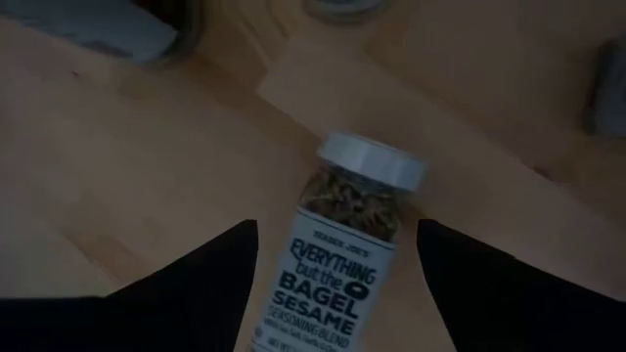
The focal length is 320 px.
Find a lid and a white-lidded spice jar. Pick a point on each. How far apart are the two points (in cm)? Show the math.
Lid: pixel (373, 159), depth ≈ 11.8 cm
White-lidded spice jar: pixel (337, 253), depth ≈ 12.5 cm
Offset in the image plane ≈ 3.9 cm
Depth offset = 12.5 − 11.8 = 0.7 cm
Distance = √(offset in the image plane² + depth offset²) = √(3.9² + 0.7²) = 4.0 cm
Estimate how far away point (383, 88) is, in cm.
15.5
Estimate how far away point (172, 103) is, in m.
0.176
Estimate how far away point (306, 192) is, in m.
0.133
